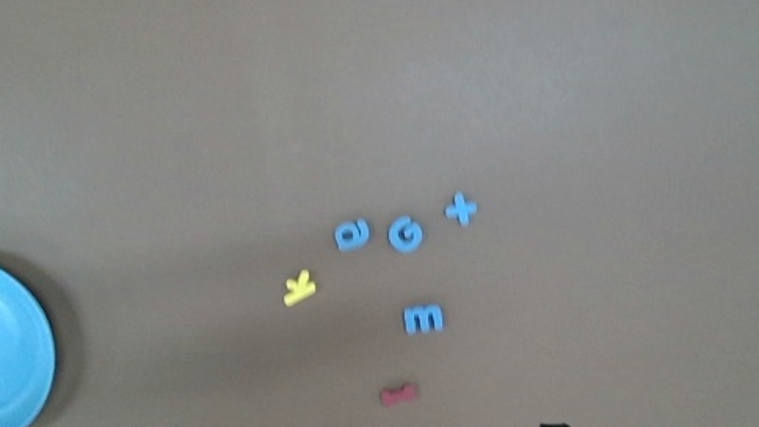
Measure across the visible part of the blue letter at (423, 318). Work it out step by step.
Actual size ~ 3.7 cm
Edges: (406, 320), (443, 317)
Size in pixels = sqrt((443 - 406)**2 + (320 - 317)**2) = 37 px
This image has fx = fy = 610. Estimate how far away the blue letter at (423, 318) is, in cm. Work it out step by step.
Depth = focal length * actual size / size in pixels = 610 * 3.7 / 37 = 61.0 cm
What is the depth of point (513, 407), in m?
0.61
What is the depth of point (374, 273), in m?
0.60
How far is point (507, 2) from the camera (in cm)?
57.0
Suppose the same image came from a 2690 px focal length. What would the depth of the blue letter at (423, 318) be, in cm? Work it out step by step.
Depth = focal length * actual size / size in pixels = 2690 * 3.7 / 37 = 269.0 cm
